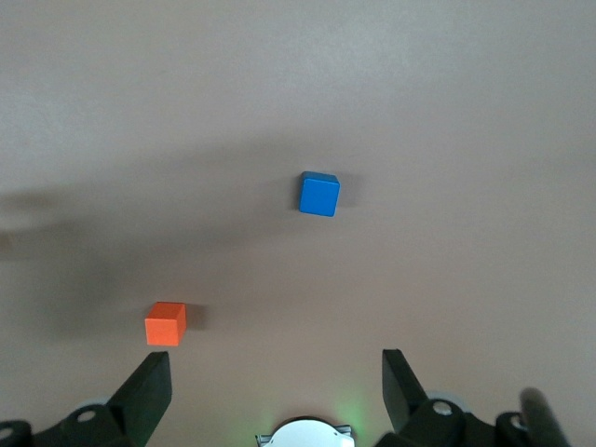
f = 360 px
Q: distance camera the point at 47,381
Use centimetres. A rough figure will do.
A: 66 centimetres from the camera.
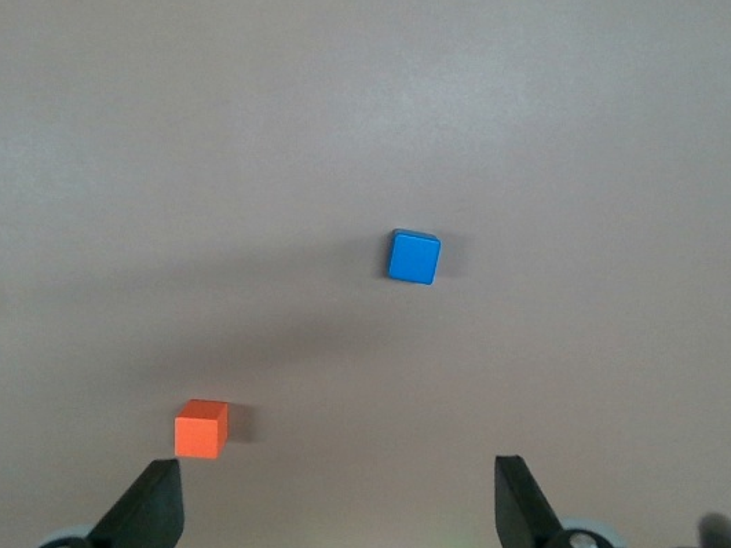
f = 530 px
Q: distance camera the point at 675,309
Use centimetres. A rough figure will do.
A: 63 centimetres from the camera.
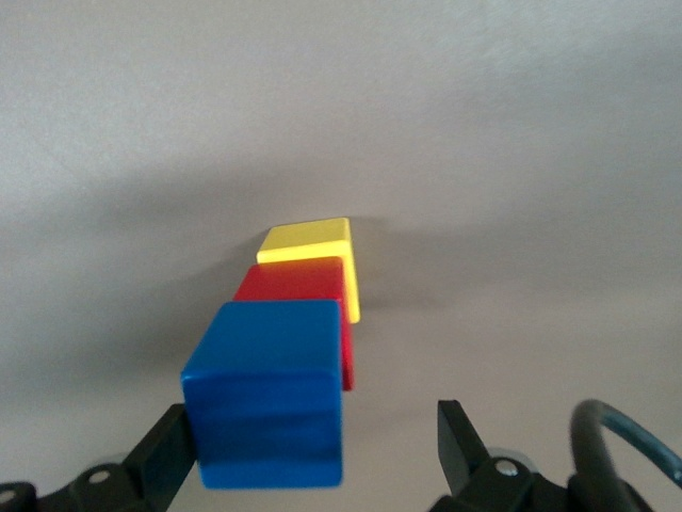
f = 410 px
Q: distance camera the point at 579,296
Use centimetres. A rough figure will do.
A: 28 centimetres from the camera.
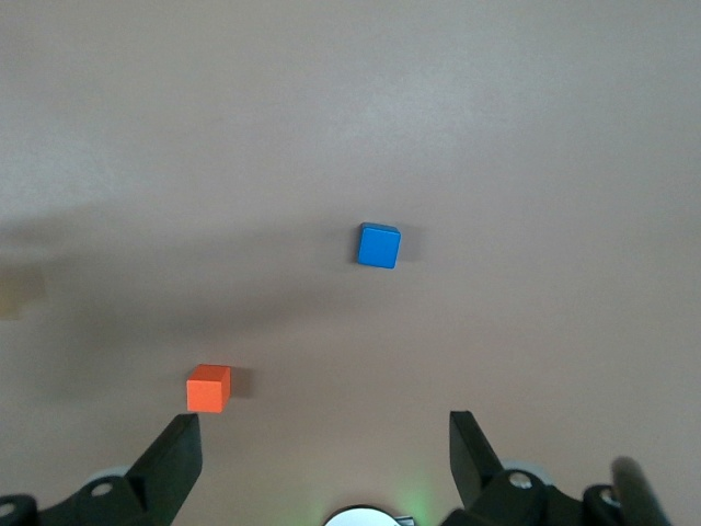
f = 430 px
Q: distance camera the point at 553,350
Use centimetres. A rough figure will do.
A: 64 centimetres from the camera.
